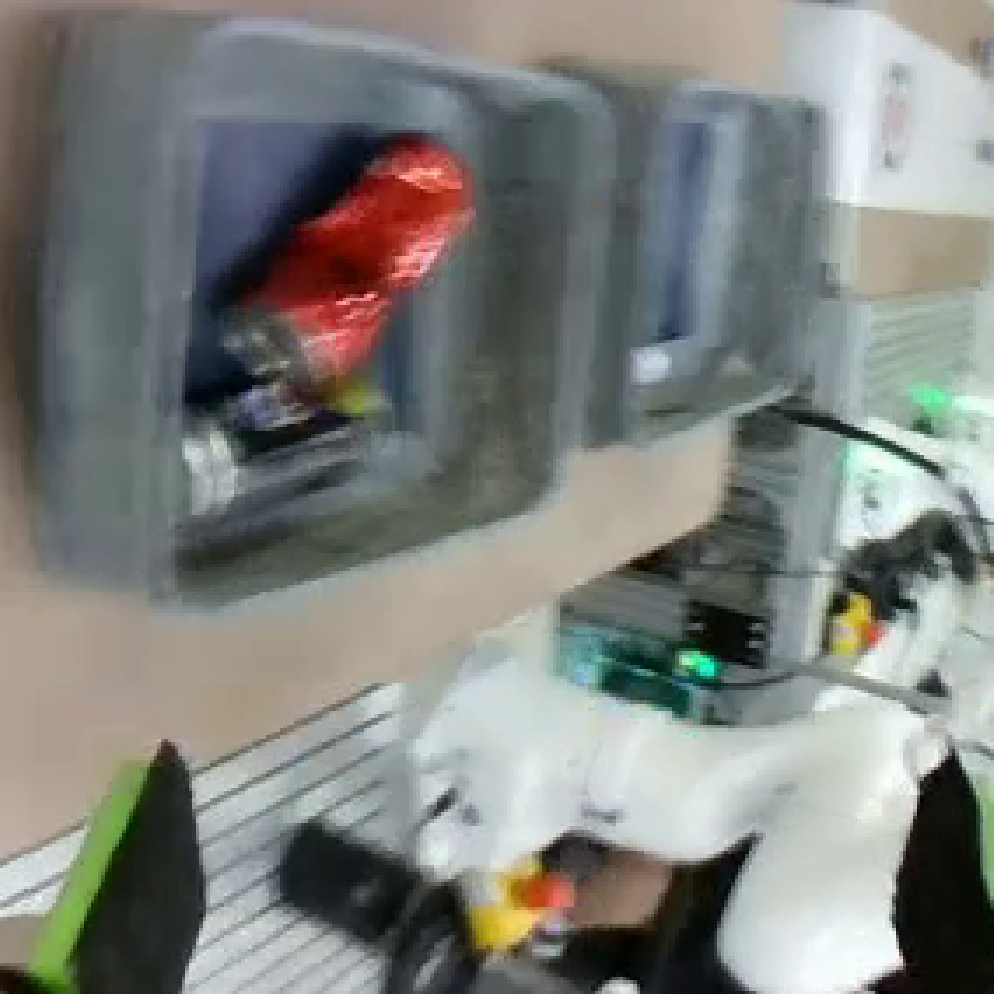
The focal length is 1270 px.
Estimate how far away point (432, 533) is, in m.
0.61
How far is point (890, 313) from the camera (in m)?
2.04
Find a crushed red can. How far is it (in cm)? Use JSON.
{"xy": [309, 327], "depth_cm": 51.4}
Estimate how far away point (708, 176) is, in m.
0.91
